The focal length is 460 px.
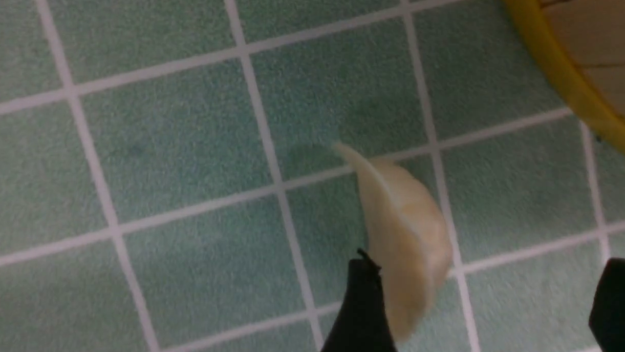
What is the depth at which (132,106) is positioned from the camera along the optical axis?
0.131 metres

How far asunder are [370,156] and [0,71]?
0.106 metres

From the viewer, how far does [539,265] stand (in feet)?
0.515

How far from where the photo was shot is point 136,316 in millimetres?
138

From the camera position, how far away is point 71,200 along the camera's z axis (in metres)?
0.132

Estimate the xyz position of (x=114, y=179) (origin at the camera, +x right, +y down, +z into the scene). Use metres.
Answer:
(-0.056, 0.001, 0.133)

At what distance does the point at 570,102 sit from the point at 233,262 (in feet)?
0.378

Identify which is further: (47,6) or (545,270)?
(545,270)

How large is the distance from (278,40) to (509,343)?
0.125m

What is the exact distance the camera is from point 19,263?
0.132 metres

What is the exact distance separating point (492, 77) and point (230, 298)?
10.6 centimetres

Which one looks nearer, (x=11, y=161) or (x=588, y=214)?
(x=11, y=161)

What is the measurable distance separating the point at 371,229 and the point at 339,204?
0.013 m

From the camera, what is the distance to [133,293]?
137mm

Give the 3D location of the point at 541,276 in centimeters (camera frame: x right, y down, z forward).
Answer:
(7.7, 3.4, 15.7)

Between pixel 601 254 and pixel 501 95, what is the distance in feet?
0.218

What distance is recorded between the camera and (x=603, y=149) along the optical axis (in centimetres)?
15.3

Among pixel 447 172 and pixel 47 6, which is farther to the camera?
pixel 447 172

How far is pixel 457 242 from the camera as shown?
0.150 m

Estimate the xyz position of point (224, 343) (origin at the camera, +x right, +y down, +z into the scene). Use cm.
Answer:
(-2.7, 5.2, 14.3)

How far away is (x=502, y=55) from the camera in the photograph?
0.475ft
